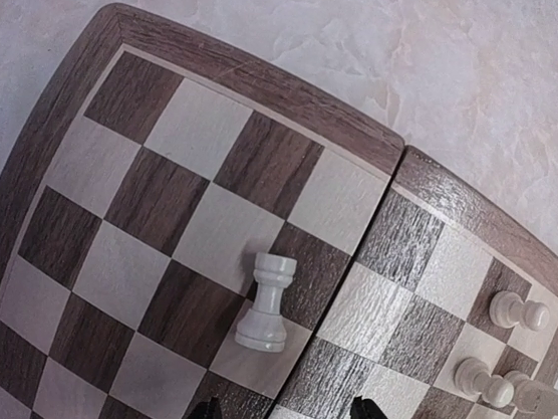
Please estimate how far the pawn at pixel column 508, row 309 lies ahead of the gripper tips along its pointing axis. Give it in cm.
about 3.7 centimetres

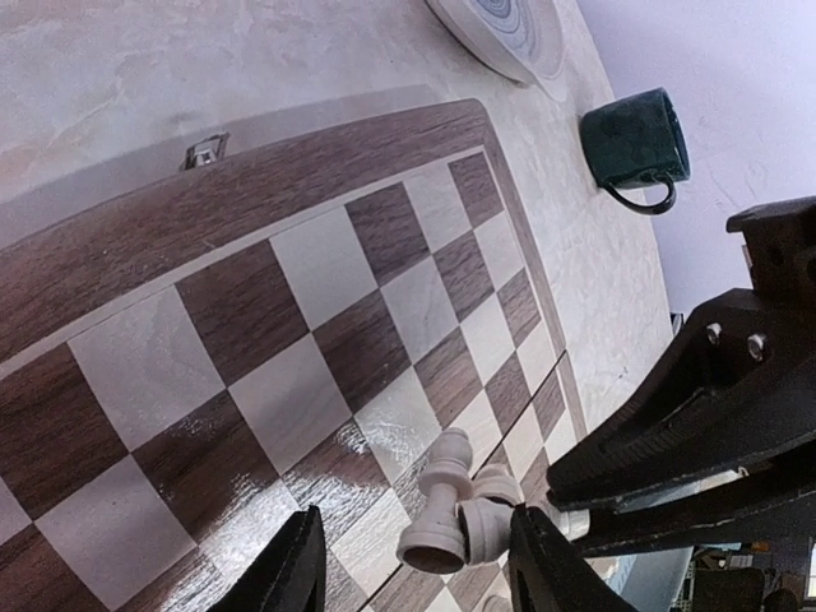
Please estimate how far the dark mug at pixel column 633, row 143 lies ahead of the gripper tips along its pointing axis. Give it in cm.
about 30.2 centimetres

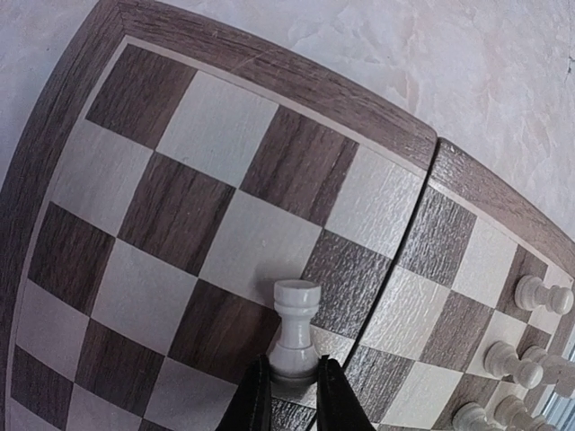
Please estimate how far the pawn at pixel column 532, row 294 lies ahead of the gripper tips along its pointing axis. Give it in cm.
about 1.8 centimetres

